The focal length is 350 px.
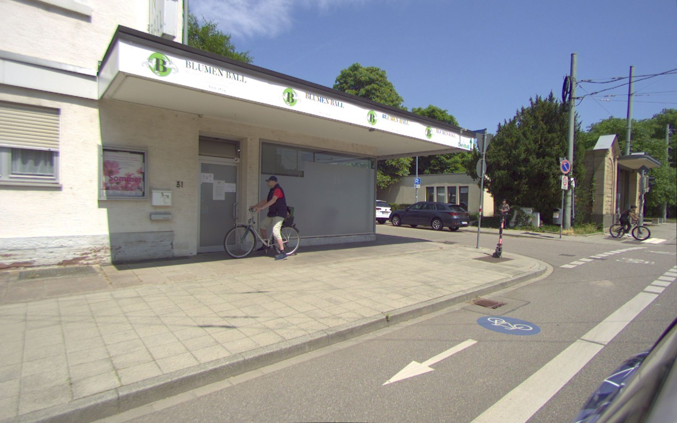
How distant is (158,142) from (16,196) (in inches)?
96.7

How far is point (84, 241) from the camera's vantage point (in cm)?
649

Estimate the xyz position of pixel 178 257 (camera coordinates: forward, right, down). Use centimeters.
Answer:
(738, -329, 102)

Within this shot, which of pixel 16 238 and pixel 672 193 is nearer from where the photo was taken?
pixel 16 238

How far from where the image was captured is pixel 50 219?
20.3 ft

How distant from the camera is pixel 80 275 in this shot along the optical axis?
5708 mm

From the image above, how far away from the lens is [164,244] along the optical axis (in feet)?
24.2

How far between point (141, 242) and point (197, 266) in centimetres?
140

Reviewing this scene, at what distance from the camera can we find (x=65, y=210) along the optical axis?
629 centimetres

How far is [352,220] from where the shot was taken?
1090cm

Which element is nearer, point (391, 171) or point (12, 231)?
point (12, 231)

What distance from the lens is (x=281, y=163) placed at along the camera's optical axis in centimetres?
925

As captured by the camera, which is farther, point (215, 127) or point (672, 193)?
point (672, 193)

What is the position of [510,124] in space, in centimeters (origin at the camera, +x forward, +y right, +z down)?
(1903, 957, -436)

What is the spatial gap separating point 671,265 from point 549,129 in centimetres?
1219

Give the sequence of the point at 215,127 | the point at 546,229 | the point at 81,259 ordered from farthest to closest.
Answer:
1. the point at 546,229
2. the point at 215,127
3. the point at 81,259

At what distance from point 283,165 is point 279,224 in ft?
6.48

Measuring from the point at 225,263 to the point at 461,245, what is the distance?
7.83m

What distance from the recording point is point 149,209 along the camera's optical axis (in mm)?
7199

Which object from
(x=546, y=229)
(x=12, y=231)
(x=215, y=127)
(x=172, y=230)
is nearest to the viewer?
(x=12, y=231)

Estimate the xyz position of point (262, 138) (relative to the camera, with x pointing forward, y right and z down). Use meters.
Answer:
(8.84, -1.82, -1.69)

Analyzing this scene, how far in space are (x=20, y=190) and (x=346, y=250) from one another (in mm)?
6756

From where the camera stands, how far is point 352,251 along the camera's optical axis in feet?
30.2
